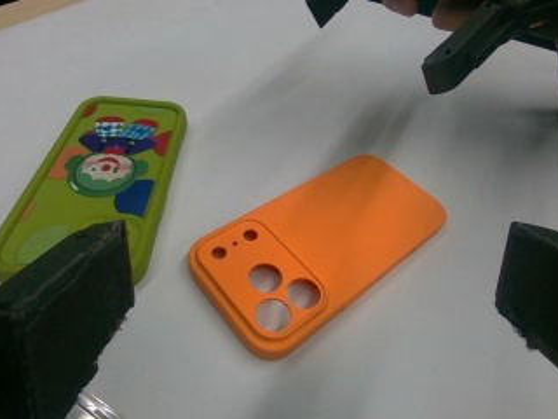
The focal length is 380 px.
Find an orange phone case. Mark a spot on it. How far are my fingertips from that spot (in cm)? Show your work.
Where the fingertips would meet: pixel (312, 234), depth ≈ 11.4 cm
Orange phone case: pixel (313, 252), depth ≈ 20.6 cm
Ahead = object depth - fingertip depth = 20.6 - 11.4 = 9.2 cm
Right of the fingertips ≈ 0.8 cm
Down from the fingertips ≈ 1.6 cm
Total distance = √(ahead² + right² + down²) = √(9.2² + 0.8² + 1.6²) = 9.4 cm
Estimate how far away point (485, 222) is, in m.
0.26
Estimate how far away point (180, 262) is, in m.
0.21
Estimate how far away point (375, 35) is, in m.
0.43
